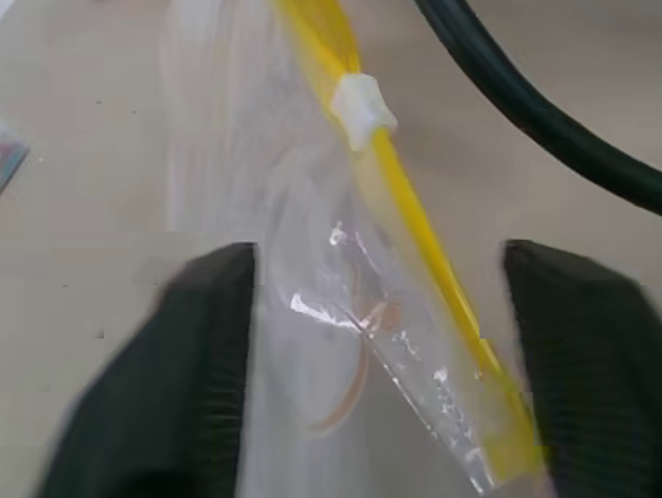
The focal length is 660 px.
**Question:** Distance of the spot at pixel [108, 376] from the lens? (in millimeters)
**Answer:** about 72 mm

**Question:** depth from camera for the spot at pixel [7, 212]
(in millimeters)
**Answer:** about 396 mm

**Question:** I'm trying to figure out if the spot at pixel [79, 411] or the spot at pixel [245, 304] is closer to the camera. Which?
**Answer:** the spot at pixel [79, 411]

